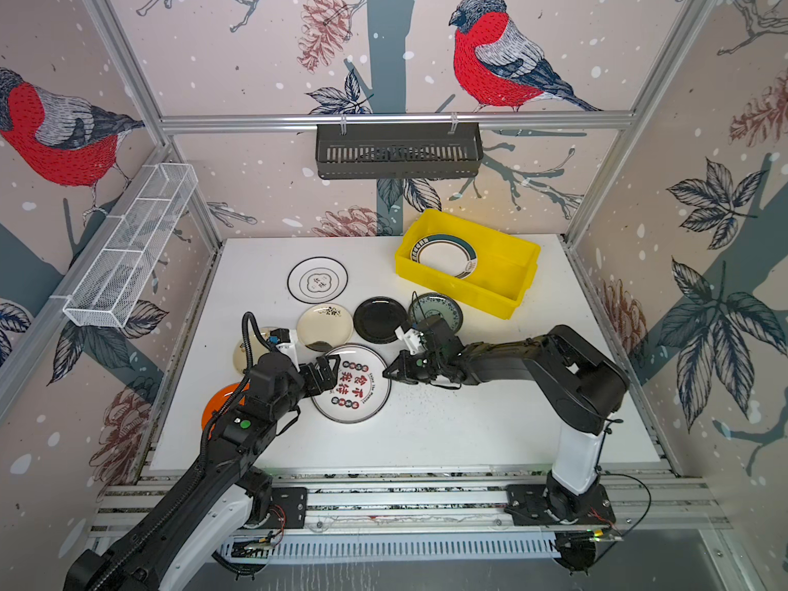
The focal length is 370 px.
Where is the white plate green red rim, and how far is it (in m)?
(453, 254), 1.181 m
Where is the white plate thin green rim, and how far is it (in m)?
(313, 280), 1.139 m
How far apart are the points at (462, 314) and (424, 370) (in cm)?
27.4
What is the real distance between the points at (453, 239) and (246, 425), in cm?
84.4
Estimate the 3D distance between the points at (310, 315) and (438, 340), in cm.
41.8
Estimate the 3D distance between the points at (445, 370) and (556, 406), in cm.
24.9
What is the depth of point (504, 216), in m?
1.247
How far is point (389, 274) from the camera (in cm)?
115.8
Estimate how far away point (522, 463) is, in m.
0.807
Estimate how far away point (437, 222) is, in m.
1.214
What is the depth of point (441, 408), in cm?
88.2
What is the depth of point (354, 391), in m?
0.905
